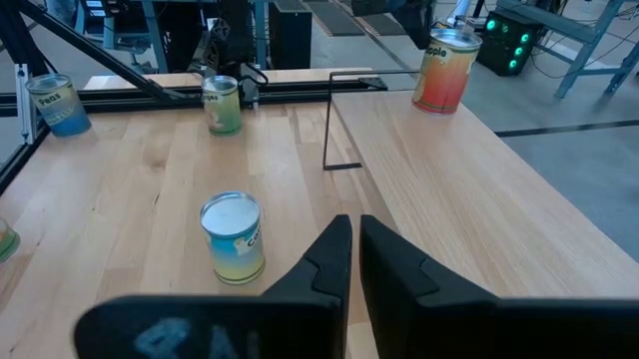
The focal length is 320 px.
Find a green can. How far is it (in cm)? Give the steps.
Location: (221, 96)
Edge pixels: (218, 75), (225, 135)
Apparent size = sqrt((225 - 218)^2 + (135 - 75)^2) = 60 px
Real size: about 11.4 cm
Depth = focal length * real size / apparent size = 320 * 11.4 / 60 = 60.8 cm
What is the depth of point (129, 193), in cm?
51.4
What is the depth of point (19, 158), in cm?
55.7
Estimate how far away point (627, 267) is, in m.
0.271
